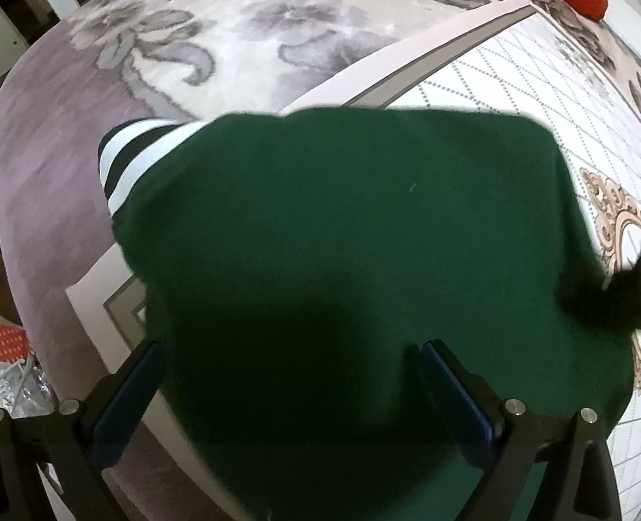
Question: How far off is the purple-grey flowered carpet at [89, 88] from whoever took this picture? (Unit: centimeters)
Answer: roughly 23.0 cm

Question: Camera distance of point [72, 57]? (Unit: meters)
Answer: roughly 0.248 m

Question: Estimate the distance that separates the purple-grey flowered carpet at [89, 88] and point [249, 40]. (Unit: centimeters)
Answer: roughly 18.9 cm

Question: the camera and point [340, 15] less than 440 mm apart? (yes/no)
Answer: yes

